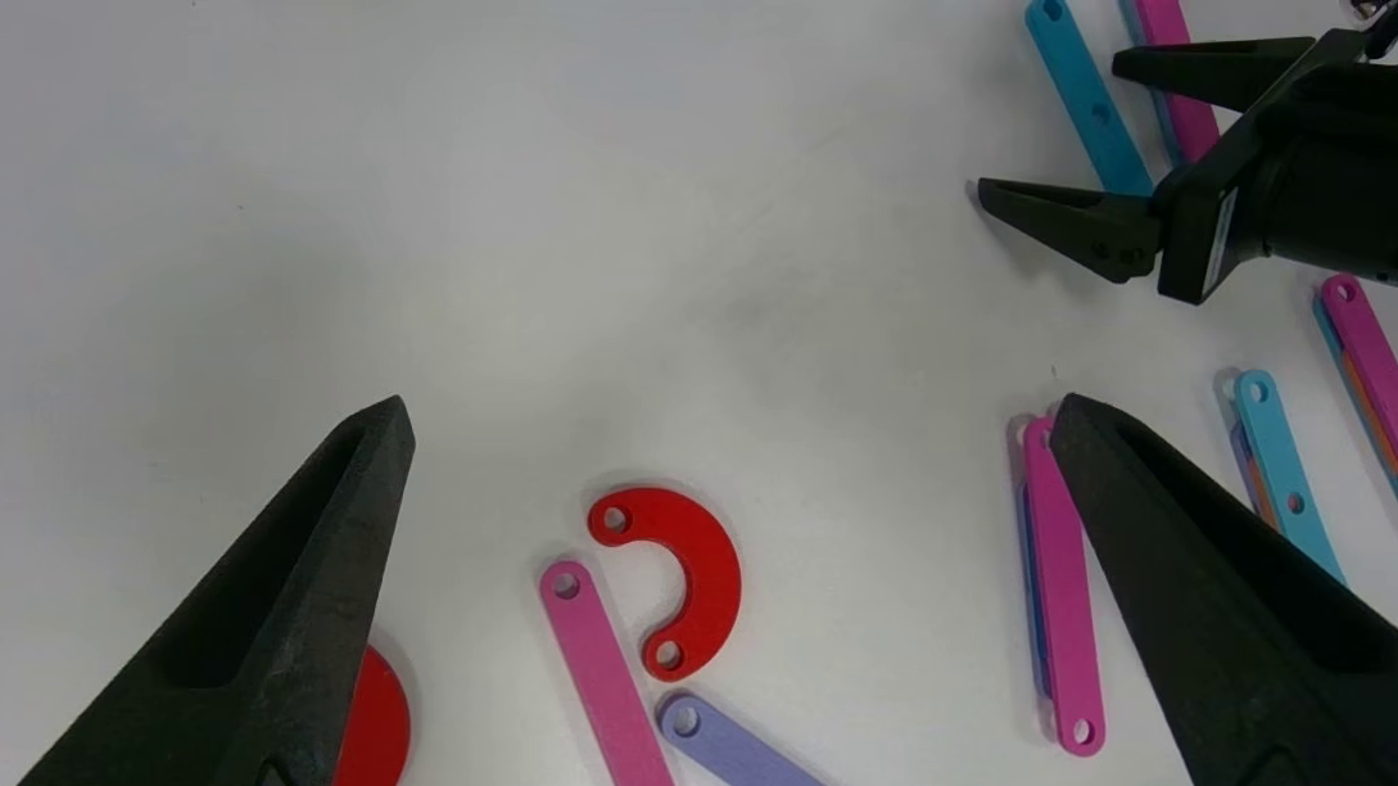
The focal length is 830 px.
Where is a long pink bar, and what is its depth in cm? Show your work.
Position in the image: (1055, 524)
Endpoints: (1042, 417), (1083, 755)
Span in pixels = √((1083 − 1042)² + (755 − 417)²) = 340 px
Actual span ≈ 13.1 cm
Distance from the camera = focal length × actual span / span in pixels = 830 × 13.1 / 340 = 32.0 cm
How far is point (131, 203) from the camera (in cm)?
27.5
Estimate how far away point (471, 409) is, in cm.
29.0
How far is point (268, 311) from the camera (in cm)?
28.0
